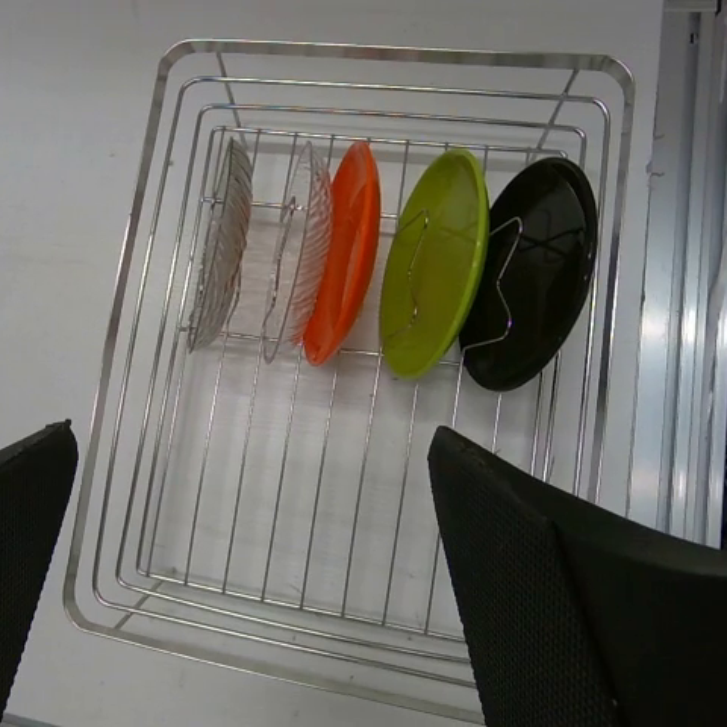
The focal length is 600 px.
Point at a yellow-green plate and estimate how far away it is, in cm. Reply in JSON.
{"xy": [435, 261], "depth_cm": 37.0}
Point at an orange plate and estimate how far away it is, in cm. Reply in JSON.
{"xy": [352, 256], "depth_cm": 33.7}
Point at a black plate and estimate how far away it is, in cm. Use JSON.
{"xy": [546, 279], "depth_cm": 34.6}
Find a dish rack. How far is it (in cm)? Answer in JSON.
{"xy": [256, 533], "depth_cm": 46.6}
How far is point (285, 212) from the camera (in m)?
0.490
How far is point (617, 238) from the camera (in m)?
0.437
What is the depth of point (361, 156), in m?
0.355
